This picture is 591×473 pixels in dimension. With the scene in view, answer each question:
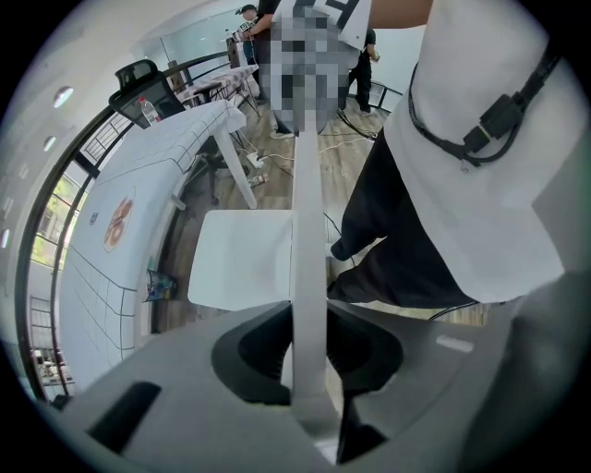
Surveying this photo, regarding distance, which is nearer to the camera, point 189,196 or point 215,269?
point 215,269

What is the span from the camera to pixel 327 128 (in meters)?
1.525

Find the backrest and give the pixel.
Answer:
[309, 269]

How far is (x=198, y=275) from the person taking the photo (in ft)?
1.512

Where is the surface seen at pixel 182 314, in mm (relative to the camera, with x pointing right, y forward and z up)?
(-843, 754, -577)

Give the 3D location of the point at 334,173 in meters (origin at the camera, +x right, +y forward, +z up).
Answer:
(0.333, 1.219, 0.578)

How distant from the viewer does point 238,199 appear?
43.46 inches

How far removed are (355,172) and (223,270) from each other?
1.349m

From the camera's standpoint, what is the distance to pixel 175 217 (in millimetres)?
1026

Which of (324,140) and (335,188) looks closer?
(335,188)

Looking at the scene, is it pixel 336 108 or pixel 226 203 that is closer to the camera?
pixel 336 108

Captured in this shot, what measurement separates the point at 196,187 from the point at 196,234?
0.510 m

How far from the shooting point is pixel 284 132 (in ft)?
4.536

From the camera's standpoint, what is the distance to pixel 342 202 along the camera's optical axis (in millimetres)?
1095

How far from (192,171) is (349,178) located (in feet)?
5.009

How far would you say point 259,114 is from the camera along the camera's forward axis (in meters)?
1.675

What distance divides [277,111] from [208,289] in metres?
0.566

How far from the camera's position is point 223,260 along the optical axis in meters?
0.480
